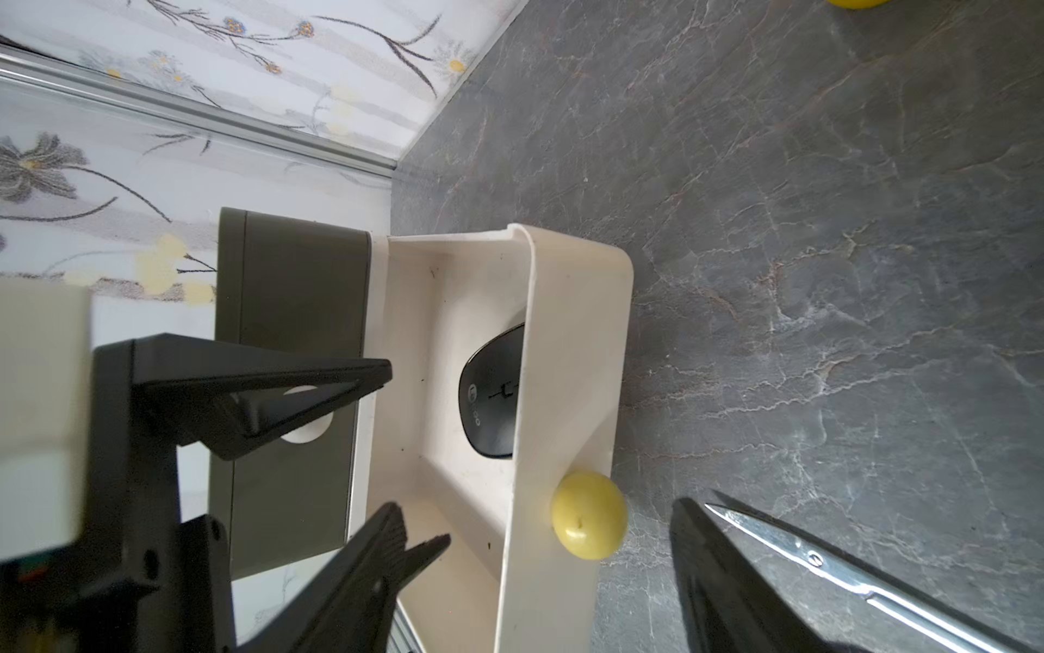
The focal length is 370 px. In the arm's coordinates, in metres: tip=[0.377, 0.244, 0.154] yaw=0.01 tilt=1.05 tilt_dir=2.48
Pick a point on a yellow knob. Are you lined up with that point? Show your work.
Yellow knob: pixel (589, 522)
Spot straight below the gripper: (768, 451)
Offset right in the picture ≈ -0.015 m
Offset up in the picture ≈ -0.012 m
Picture right, in the arm's axes = (cos(yaw), sin(yaw)) = (cos(0.01), sin(0.01)) = (1.000, 0.010)
Picture up, in the arm's axes = (-sin(yaw), cos(yaw)) = (-0.010, 1.000)
Move = offset right × picture right + offset up × picture up = -0.015 × (1.000, 0.010) + (-0.012) × (-0.010, 1.000) = (-0.015, -0.012) m
Goal = tip + move = (0.377, 0.244) + (-0.015, -0.012) = (0.362, 0.232) m
Length of the move = √((-0.015)² + (-0.012)²) = 0.019 m
Lined up (within 0.02 m)? 0.019 < 0.02, so yes
